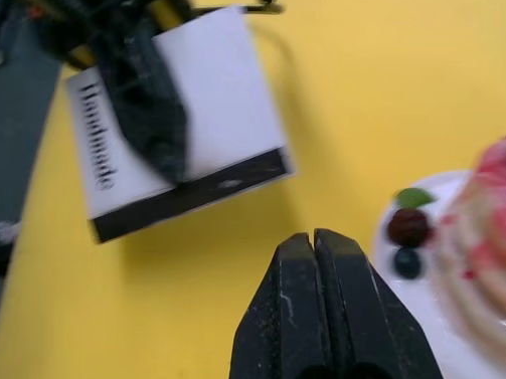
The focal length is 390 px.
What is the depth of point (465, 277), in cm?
15.1
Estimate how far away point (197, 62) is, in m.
0.158
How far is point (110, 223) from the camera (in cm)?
15.8
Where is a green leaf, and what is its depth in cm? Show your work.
Position in the image: (412, 198)
Opposite edges: (396, 198), (434, 198)
Apparent span = 434 - 396 = 38 px
Real span: about 1.8 cm
Depth = focal length * real span / apparent span = 390 * 1.8 / 38 = 18.5 cm
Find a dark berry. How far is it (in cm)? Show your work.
Position in the image: (407, 228)
Opposite edges: (386, 228), (429, 228)
Apparent span = 429 - 386 = 43 px
Real span: about 1.9 cm
Depth = focal length * real span / apparent span = 390 * 1.9 / 43 = 17.2 cm
